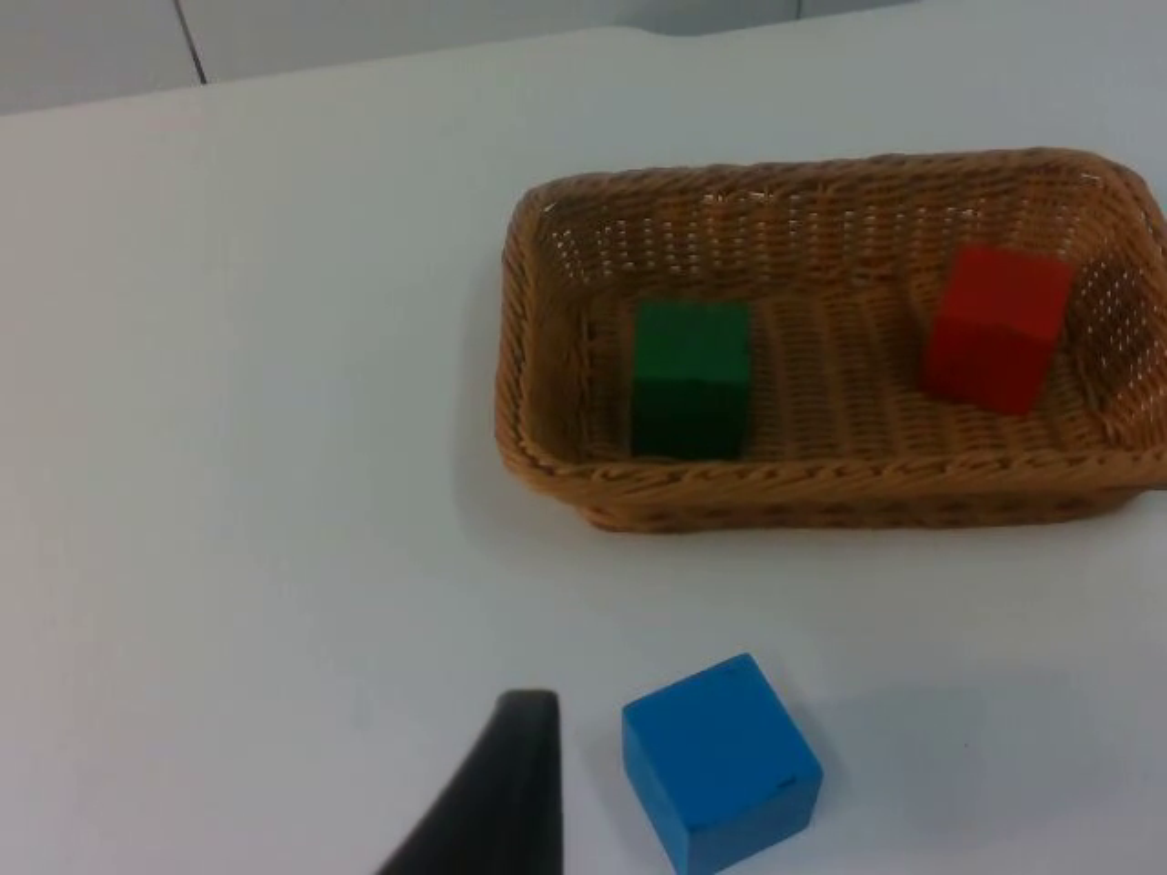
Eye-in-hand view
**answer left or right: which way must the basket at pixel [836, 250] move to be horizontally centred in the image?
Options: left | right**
left

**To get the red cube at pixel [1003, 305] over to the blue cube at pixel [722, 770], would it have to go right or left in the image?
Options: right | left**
left

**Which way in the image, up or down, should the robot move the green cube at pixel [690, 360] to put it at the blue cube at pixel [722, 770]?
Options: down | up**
down

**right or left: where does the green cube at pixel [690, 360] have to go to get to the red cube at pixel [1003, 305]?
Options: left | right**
right

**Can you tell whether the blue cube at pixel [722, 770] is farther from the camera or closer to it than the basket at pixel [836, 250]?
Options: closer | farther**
closer

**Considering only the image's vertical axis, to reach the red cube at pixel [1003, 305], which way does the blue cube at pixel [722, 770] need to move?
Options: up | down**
up

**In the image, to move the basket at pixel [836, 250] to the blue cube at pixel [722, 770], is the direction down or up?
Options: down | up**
down

